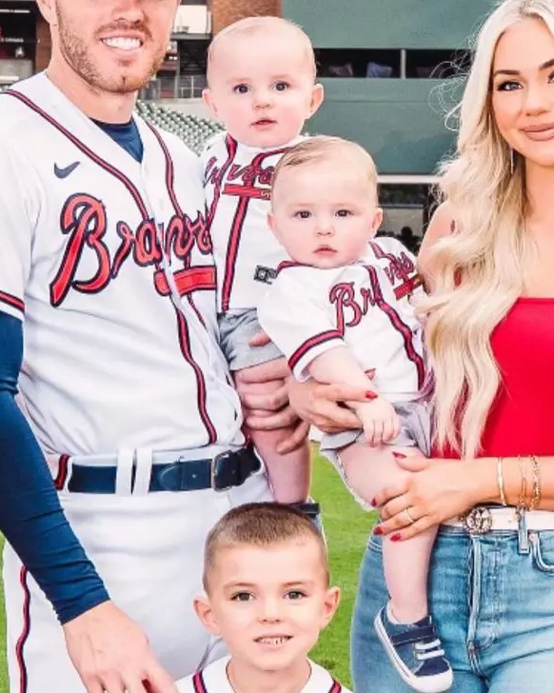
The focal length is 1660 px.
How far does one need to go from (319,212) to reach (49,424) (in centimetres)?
67

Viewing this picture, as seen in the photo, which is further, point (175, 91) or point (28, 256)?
point (175, 91)

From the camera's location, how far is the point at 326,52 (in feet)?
179

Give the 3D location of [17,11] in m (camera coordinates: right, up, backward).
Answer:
(-10.20, 13.15, -66.06)

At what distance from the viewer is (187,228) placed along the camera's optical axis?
3259 mm

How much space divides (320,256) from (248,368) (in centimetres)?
28

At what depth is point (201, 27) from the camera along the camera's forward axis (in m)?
60.9

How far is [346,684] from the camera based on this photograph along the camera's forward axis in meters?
7.02

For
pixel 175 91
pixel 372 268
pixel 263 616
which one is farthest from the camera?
pixel 175 91

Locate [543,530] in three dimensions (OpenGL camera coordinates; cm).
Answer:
(48, -33, -298)

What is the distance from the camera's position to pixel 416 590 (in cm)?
302

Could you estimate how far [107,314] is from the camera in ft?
10.1

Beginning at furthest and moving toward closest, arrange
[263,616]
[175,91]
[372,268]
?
[175,91], [372,268], [263,616]

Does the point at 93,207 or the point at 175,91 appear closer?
the point at 93,207

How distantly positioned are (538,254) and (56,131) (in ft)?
3.04

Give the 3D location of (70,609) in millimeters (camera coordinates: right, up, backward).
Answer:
(-349, -446, -2807)

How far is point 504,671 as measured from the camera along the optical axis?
2.95 m

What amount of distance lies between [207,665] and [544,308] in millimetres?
890

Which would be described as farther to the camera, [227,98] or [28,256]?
[227,98]

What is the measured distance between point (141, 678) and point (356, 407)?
0.66 m

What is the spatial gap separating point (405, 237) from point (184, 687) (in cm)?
4432

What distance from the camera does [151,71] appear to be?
3.23 m

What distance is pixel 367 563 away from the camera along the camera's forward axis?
319cm
